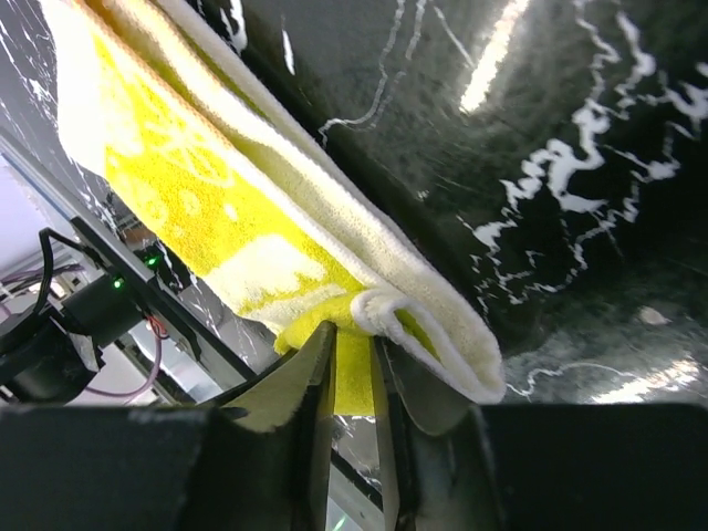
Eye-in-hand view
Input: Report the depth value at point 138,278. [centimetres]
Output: I'd estimate 43.5 centimetres.
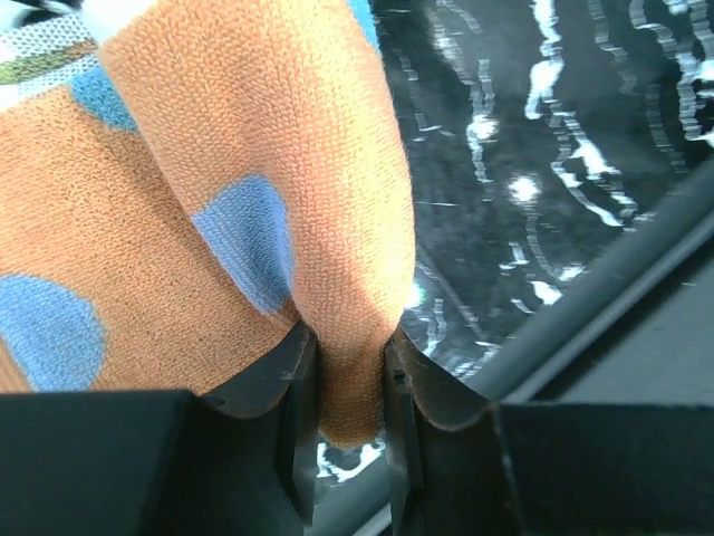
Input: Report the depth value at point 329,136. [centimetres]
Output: I'd estimate 9.2 centimetres.
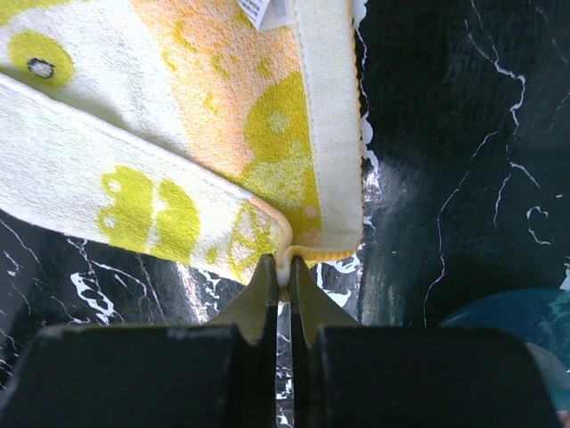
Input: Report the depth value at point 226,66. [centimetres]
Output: I'd estimate 13.5 centimetres.
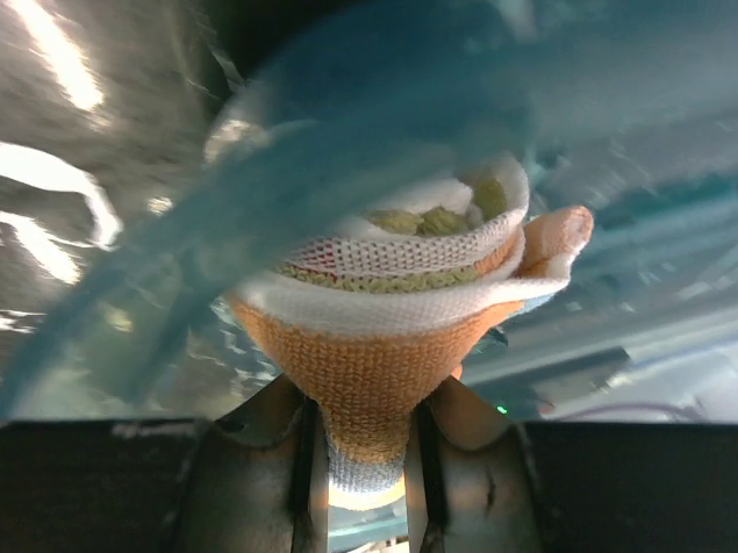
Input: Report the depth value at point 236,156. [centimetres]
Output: I'd estimate 11.3 centimetres.
